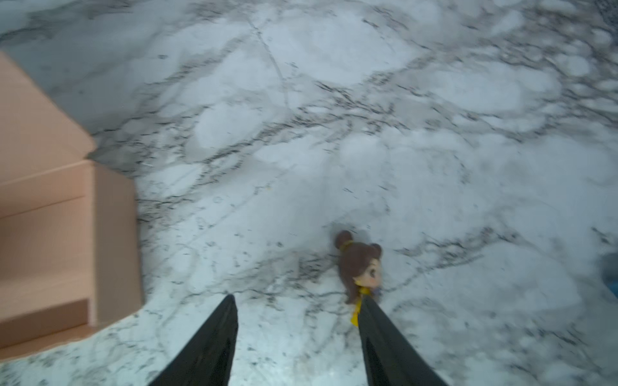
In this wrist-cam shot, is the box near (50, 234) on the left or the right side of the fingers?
That's left.
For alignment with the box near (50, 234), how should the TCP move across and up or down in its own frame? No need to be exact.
You'd move 22 cm left and 3 cm down.
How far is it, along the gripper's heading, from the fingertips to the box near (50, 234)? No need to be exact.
Close to 9 cm.
